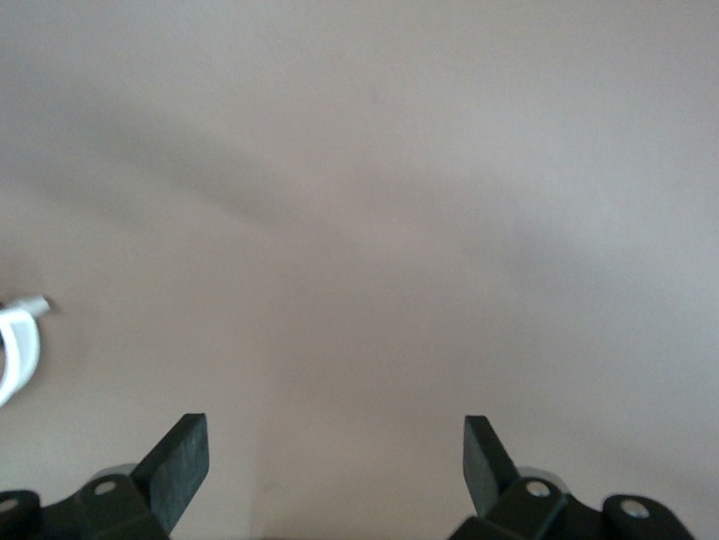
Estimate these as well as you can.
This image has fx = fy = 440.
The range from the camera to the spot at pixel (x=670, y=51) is 30.0 cm.
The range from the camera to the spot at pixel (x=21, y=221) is 32.4 cm.
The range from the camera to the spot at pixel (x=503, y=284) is 36.5 cm.
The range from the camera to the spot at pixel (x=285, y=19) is 28.2 cm.
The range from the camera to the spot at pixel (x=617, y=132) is 32.0 cm.
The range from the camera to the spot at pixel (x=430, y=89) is 30.3 cm.
